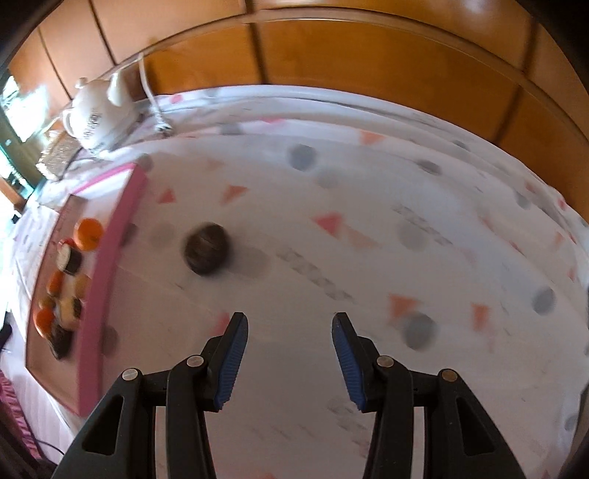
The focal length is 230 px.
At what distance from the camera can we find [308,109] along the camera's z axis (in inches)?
10.72

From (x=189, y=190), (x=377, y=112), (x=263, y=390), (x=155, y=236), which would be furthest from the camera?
(x=377, y=112)

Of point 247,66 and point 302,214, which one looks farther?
point 247,66

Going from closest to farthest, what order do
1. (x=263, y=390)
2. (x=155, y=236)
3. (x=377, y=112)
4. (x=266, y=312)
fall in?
(x=263, y=390) < (x=266, y=312) < (x=155, y=236) < (x=377, y=112)

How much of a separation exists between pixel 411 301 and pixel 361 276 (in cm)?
4.6

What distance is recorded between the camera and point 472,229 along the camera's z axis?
0.552 feet

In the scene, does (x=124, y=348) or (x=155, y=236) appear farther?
(x=155, y=236)

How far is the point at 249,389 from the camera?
13.4cm

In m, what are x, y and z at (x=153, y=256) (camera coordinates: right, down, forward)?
(-0.137, 0.014, 0.191)

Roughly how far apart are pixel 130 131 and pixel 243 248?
407mm

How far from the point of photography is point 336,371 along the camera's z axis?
0.138m

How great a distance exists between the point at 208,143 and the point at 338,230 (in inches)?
7.23

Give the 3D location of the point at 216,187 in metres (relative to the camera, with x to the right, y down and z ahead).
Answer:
(-0.083, -0.057, 0.230)

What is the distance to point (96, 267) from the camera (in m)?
0.154

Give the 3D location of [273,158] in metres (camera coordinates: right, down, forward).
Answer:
(-0.022, -0.089, 0.237)

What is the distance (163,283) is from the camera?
177 millimetres

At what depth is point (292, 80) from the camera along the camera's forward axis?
11.43 inches

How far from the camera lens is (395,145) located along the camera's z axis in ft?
0.663

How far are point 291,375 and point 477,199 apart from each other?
0.247m

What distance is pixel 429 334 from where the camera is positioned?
0.143 meters

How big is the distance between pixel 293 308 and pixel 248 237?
7.4 centimetres

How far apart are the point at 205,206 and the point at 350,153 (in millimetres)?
159

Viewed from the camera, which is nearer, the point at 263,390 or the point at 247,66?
the point at 263,390
